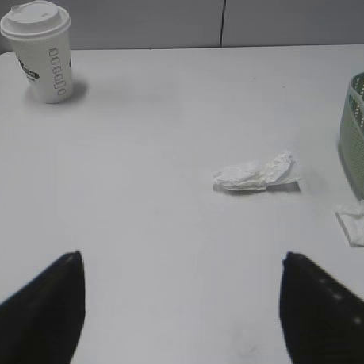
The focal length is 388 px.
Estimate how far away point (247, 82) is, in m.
0.620
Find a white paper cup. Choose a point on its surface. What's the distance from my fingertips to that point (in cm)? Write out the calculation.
Where the fingertips would meet: at (182, 284), depth ≈ 12.0 cm
White paper cup: at (38, 49), depth ≈ 50.4 cm
Forward = object depth - fingertip depth = 50.4 - 12.0 = 38.4 cm
Right of the fingertips ≈ -17.8 cm
Down from the fingertips ≈ -19.9 cm
Distance = sqrt(forward^2 + right^2 + down^2) = sqrt(38.4^2 + (-17.8)^2 + (-19.9)^2) = 46.8 cm
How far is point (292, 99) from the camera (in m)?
0.590
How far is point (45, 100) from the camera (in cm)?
57.2
